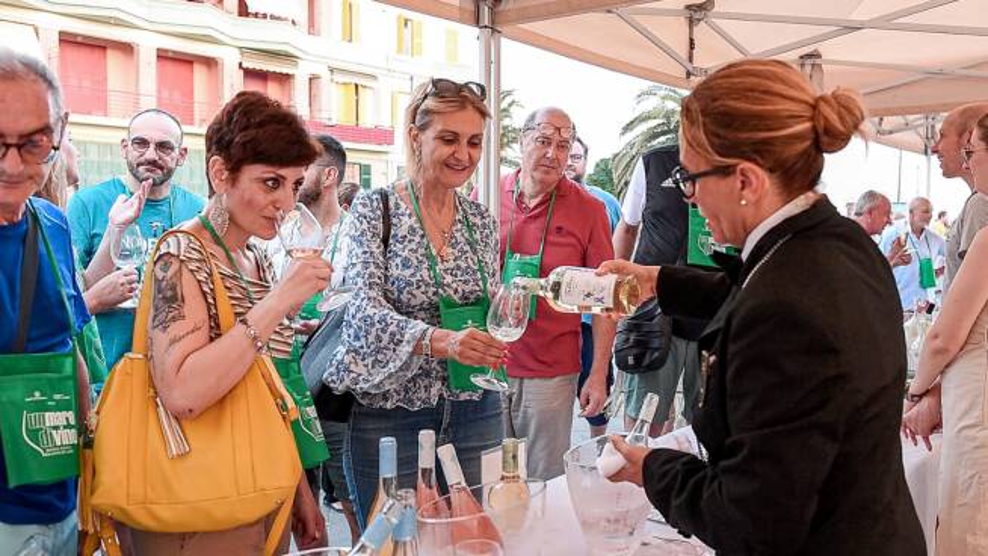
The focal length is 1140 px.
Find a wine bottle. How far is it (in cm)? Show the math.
Pixel: (585, 290)
Opposite edges: (512, 283), (639, 298)
Size in the image = sqrt((639 - 512)**2 + (298 - 283)**2) = 128 px
Actual size ~ 24.6 cm
Depth = focal length * actual size / size in the image = 1140 * 24.6 / 128 = 219.1 cm
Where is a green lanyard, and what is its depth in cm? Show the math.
Pixel: (429, 245)
Opposite edges: (408, 182), (482, 293)
Size in the image = sqrt((482 - 408)**2 + (293 - 182)**2) = 133 px
Actual size ~ 29.9 cm
Depth = focal length * actual size / size in the image = 1140 * 29.9 / 133 = 256.3 cm
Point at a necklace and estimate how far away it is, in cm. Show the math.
Pixel: (443, 231)
Opposite edges: (420, 186), (449, 259)
Size in the image = sqrt((449 - 420)**2 + (259 - 186)**2) = 79 px
Actual size ~ 17.6 cm
Depth = focal length * actual size / size in the image = 1140 * 17.6 / 79 = 254.0 cm
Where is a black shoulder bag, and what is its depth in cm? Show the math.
Pixel: (333, 340)
Opposite edges: (318, 413), (384, 189)
Size in the image = sqrt((384 - 318)**2 + (413 - 189)**2) = 234 px
Actual size ~ 56.3 cm
Depth = focal length * actual size / size in the image = 1140 * 56.3 / 234 = 274.3 cm
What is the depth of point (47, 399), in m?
1.902
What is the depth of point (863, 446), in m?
1.624
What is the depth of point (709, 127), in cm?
169.5
